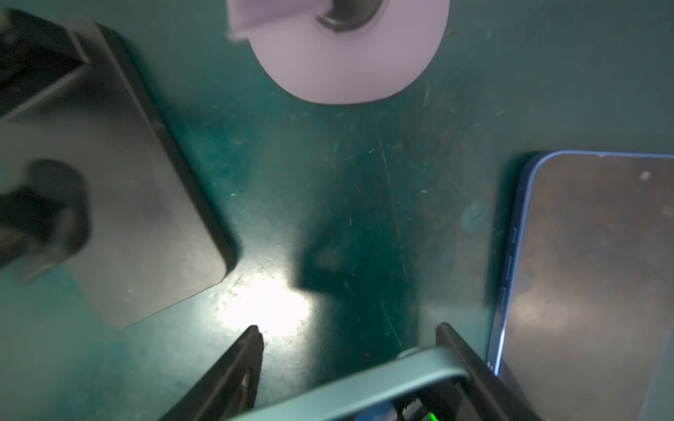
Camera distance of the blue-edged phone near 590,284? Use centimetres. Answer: 10.2 cm
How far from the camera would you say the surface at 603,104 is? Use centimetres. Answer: 9.5 cm
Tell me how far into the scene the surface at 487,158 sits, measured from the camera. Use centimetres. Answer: 10.1 cm
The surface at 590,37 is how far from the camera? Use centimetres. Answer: 9.1 cm
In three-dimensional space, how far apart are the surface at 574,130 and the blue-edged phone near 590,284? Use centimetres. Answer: 6.2 cm
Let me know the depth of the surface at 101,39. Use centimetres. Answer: 9.3 cm
